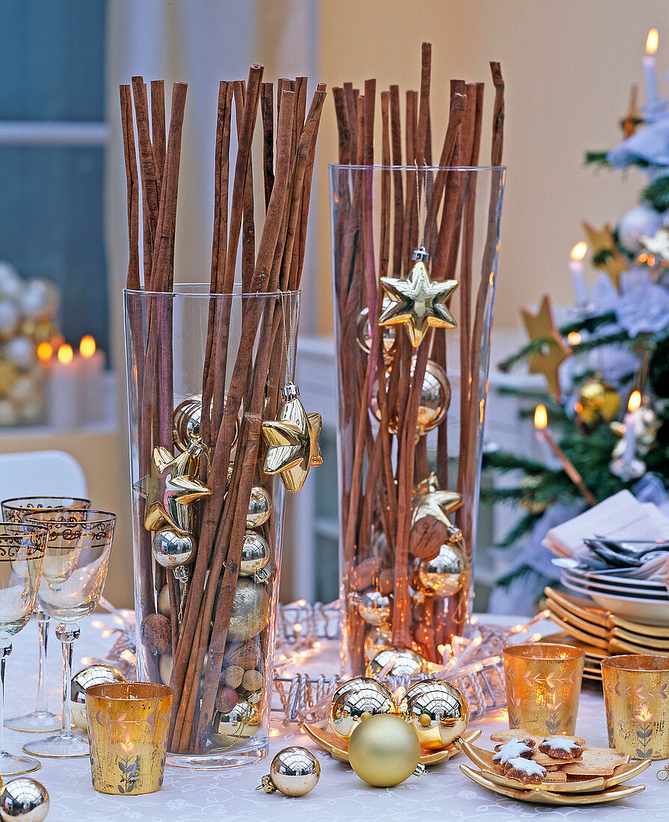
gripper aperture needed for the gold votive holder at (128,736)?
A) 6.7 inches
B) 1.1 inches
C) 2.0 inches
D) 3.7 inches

C

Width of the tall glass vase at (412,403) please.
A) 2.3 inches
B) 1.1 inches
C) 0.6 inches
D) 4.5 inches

D

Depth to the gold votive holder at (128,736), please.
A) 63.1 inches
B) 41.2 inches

B

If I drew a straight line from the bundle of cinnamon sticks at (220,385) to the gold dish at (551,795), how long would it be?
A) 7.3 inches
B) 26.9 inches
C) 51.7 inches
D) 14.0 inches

D

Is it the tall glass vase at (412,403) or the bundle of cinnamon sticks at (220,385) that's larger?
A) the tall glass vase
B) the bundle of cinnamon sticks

B

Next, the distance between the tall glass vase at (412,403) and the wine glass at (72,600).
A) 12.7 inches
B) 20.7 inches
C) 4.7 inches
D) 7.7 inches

A

